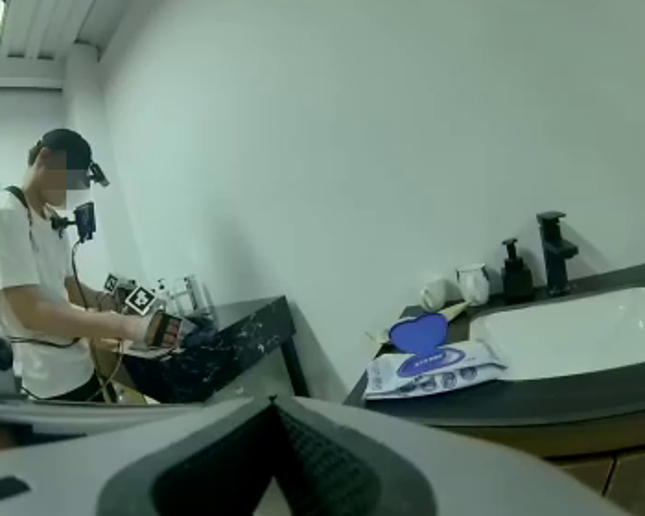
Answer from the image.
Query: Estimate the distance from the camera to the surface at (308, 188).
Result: Somewhere near 0.858m.
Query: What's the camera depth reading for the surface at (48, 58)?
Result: Its depth is about 1.130m.
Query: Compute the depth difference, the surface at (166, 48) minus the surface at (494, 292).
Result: 0.324m farther.
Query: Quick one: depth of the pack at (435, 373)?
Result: Roughly 0.391m from the viewpoint.
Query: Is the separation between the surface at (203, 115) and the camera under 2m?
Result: Yes.
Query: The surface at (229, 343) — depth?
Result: Around 0.720m.
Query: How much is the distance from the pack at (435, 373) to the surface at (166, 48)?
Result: Straight line: 1.591m.
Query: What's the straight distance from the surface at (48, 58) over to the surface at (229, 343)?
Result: The distance is about 2.396m.
